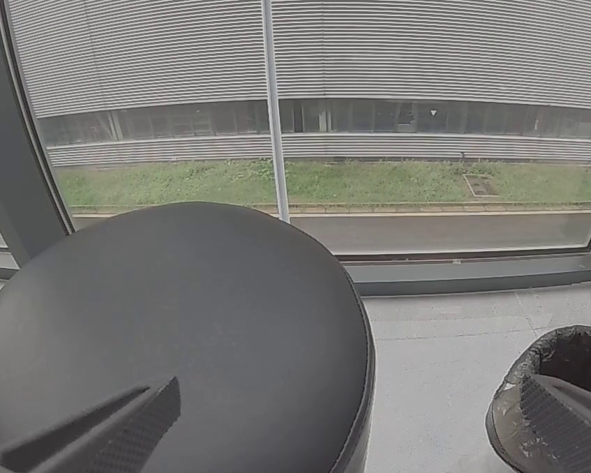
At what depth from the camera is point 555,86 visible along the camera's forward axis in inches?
21.74

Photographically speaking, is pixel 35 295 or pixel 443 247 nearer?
pixel 35 295

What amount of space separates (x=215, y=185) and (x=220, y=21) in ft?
1.067

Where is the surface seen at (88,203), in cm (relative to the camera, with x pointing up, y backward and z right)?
(7.0, -80.1, -48.7)

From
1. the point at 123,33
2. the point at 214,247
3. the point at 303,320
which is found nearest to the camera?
the point at 303,320

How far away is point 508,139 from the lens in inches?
24.87

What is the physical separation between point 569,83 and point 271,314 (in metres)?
0.723

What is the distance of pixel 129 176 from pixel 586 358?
89.0 centimetres

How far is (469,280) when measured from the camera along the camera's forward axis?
74.6 centimetres

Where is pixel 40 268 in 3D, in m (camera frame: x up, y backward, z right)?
(-0.028, -0.261, -0.203)

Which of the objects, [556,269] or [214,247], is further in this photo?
[556,269]

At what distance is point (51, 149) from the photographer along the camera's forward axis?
0.723 m

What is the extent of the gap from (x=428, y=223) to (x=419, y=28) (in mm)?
412

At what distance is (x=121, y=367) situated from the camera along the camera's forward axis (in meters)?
0.196

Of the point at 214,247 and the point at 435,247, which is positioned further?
the point at 435,247

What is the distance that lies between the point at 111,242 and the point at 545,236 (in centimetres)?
89.4

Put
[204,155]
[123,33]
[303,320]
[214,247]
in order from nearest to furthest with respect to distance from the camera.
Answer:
[303,320] < [214,247] < [123,33] < [204,155]

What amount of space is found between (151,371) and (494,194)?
0.743m

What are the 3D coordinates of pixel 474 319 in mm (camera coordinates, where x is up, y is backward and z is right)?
(-183, -706, 375)

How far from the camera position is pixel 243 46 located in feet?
1.898

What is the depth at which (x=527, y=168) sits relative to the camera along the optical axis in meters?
0.663

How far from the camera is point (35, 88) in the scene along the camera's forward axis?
2.089ft

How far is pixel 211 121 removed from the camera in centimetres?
66.6
